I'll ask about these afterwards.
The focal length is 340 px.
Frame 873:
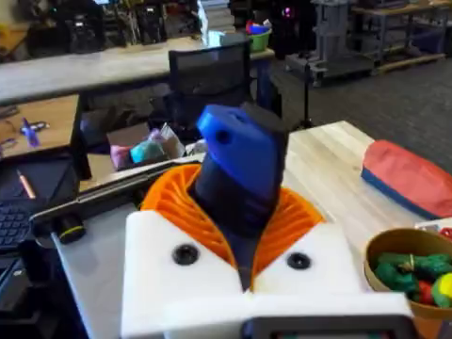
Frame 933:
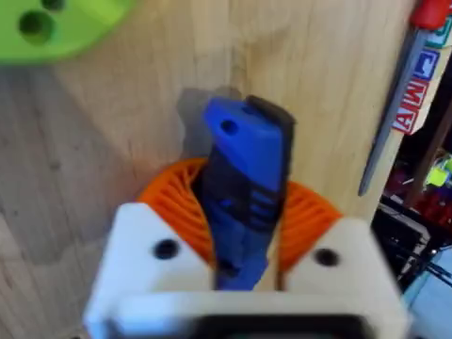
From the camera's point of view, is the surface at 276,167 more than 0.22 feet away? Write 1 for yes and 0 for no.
1
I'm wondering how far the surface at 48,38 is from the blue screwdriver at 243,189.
about 0.3 feet
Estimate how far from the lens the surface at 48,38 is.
about 0.3 feet
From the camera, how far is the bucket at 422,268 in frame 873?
about 1.5 feet
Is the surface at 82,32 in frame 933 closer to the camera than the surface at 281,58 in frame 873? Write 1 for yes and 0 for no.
1
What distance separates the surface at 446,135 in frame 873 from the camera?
about 8.9 feet
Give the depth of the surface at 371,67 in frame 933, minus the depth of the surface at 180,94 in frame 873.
-5.6 feet
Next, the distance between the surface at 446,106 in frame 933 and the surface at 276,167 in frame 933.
about 3.8 feet
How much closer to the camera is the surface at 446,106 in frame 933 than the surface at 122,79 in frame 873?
3.1 feet
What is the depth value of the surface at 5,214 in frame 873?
about 2.5 feet
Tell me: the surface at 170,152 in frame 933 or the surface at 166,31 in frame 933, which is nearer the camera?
the surface at 166,31 in frame 933
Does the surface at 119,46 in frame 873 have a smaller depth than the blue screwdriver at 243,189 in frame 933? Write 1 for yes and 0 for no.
0
